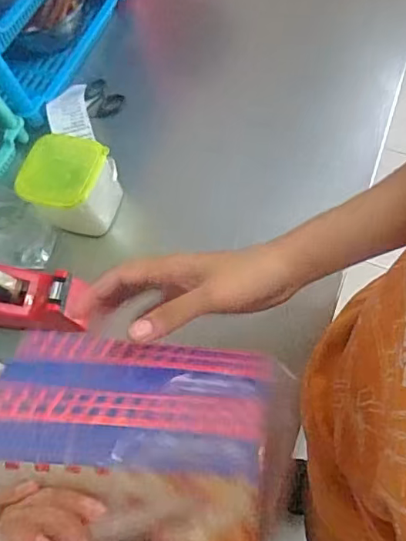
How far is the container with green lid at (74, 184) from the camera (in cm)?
65.9
